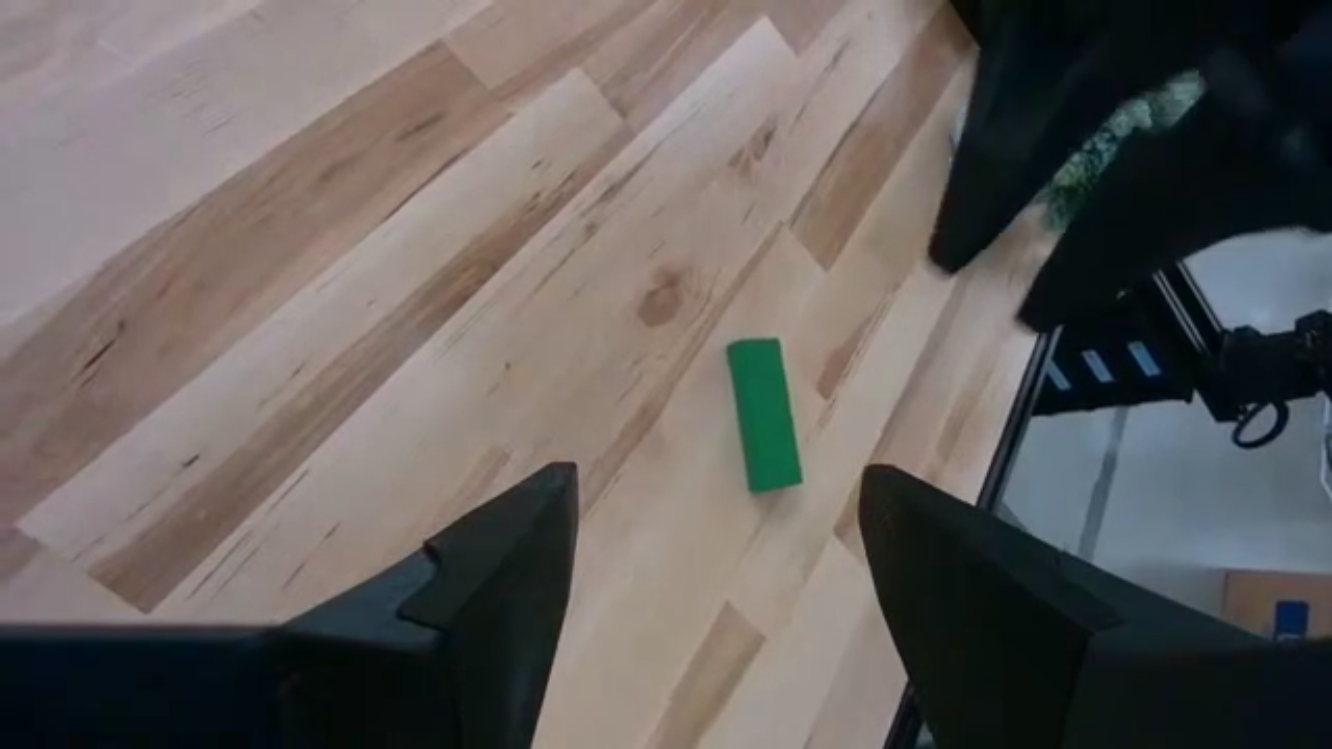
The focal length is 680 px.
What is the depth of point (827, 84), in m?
0.433
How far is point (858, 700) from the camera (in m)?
0.357
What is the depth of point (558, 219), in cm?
30.7
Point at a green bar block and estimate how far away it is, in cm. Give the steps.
Position in the image: (752, 354)
Endpoints: (753, 340), (776, 488)
Apparent size = sqrt((776 - 753)^2 + (488 - 340)^2) = 150 px
Physical size: about 7.6 cm
Depth = focal length * physical size / apparent size = 680 * 7.6 / 150 = 34.5 cm
